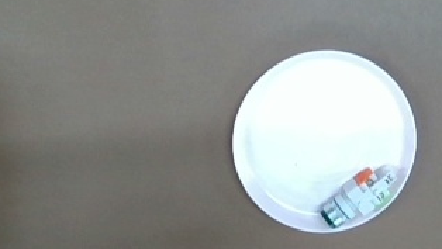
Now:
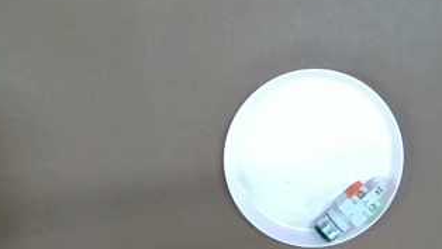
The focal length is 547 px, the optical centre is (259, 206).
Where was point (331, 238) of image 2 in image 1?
[336, 224]
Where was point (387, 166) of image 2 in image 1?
[398, 155]
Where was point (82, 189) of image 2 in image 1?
[86, 159]
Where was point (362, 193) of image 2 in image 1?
[371, 181]
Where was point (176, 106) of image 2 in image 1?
[187, 80]
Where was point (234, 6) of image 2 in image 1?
out of view
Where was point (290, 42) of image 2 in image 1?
[308, 20]
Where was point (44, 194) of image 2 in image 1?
[48, 163]
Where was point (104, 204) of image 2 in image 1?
[109, 176]
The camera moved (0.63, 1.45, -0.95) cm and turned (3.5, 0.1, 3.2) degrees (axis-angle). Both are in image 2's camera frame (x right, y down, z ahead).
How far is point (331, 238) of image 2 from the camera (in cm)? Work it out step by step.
In image 1: (336, 224)
Lens distortion: small
Corrected for the turn = (336, 224) rotated by (-3.5, -0.1, -3.2) degrees = (337, 253)
Parallax in y = 253 − 238 = 15 px
Pixels from centre = 253 − 206 = 47 px
Depth = (focal length × move down − pixels from centre × move ahead) ÷ parallax = (547 × 1.45 − 47 × (-0.95)) ÷ 15 = (793.15 − (-44.65)) ÷ 15 = 837.8 ÷ 15 = 55.9 cm
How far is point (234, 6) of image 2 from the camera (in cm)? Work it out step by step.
In image 1: out of view, so can't triangulate
Estimated depth ≈ 54.8 cm
